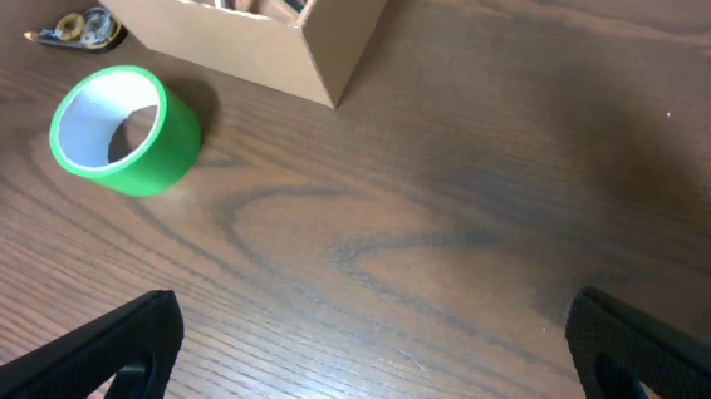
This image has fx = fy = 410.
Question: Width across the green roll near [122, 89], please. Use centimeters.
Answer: 9.7 centimeters

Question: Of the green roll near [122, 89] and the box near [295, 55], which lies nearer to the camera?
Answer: the box

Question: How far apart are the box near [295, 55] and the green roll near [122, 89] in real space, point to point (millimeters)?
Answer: 157 millimeters

